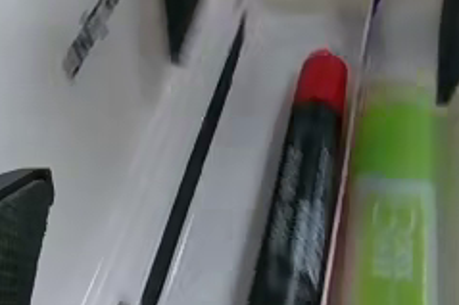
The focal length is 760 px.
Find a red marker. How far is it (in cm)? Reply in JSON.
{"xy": [296, 215], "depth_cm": 21.9}
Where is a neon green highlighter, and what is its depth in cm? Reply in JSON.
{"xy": [392, 265], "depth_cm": 21.0}
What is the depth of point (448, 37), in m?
0.21
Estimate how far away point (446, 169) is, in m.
0.24
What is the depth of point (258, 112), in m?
0.27
